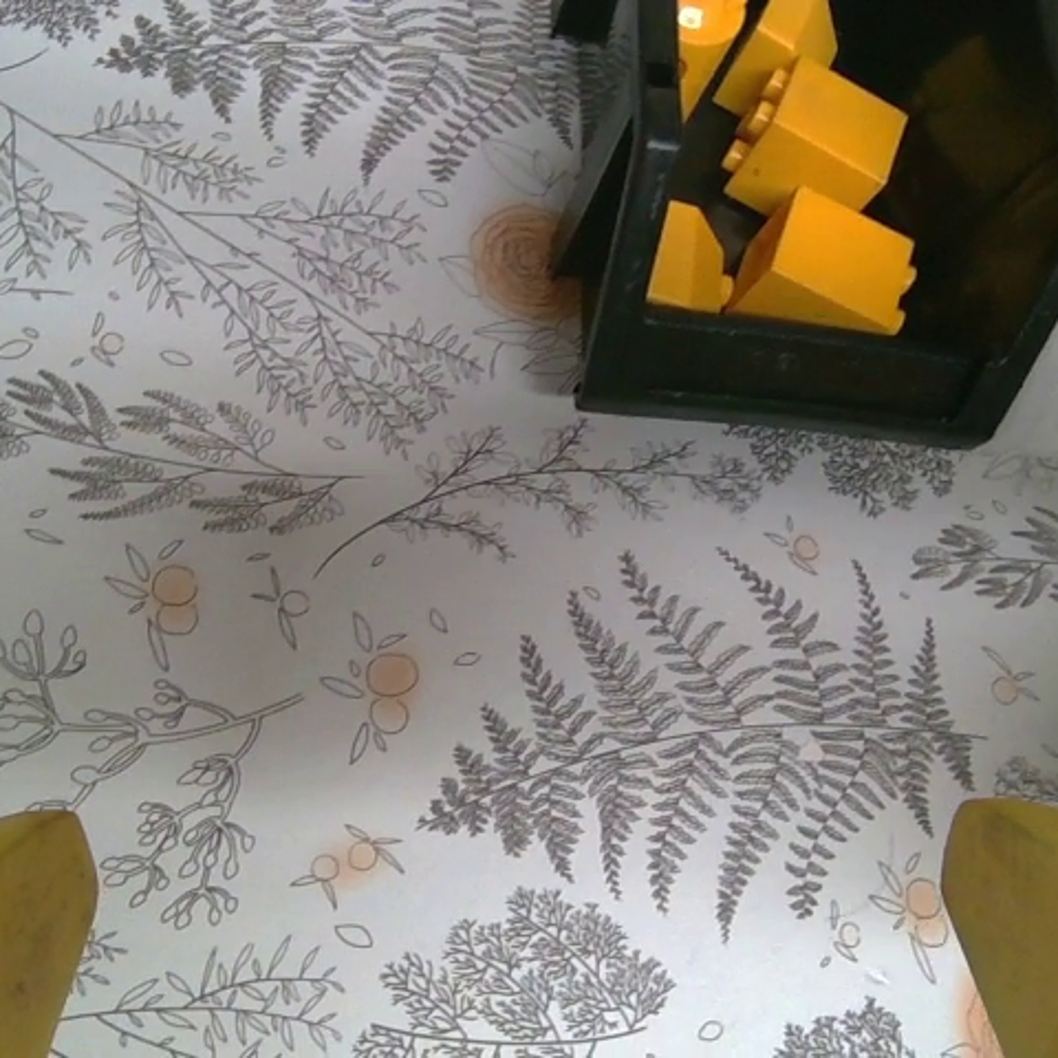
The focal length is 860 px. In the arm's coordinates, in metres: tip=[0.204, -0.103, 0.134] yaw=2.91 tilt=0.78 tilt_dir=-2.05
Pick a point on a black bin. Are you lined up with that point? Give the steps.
Black bin: at (1001, 197)
Where the gripper would land if lowered straight down: (393, 819)
Gap right in the image ≈ 0.152 m
Gap up in the image ≈ 0.157 m
Image right, in the arm's axes = (cos(yaw), sin(yaw)) = (cos(2.91), sin(2.91)) = (-0.973, 0.230)
Image up, in the arm's axes = (-sin(yaw), cos(yaw)) = (-0.230, -0.973)
Move = gap right × image right + gap up × image up = 0.152 × (-0.973, 0.230) + 0.157 × (-0.230, -0.973) = (-0.184, -0.118) m
New position = tip + move = (0.204, -0.103) + (-0.184, -0.118) = (0.020, -0.221) m
Length of the move = √((-0.184)² + (-0.118)²) = 0.219 m
Lined up (within 0.02 m)? 0.219 ≥ 0.02, so no
